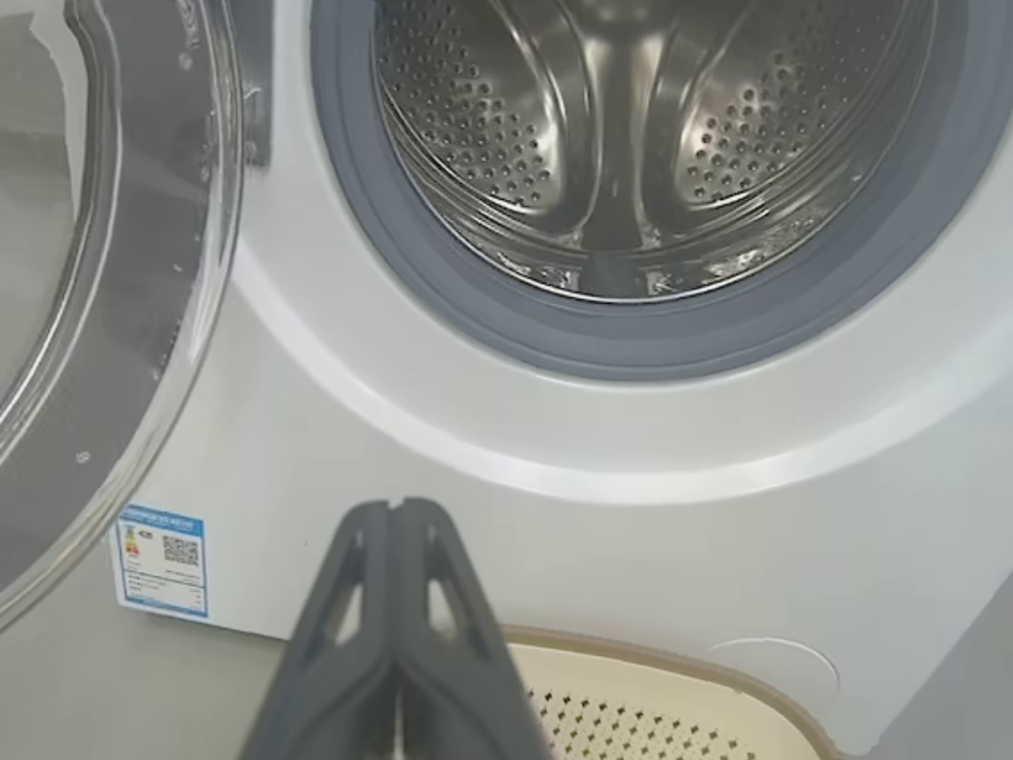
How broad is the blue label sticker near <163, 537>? 6.2 centimeters.
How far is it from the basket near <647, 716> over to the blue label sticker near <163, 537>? 32.7 centimeters.
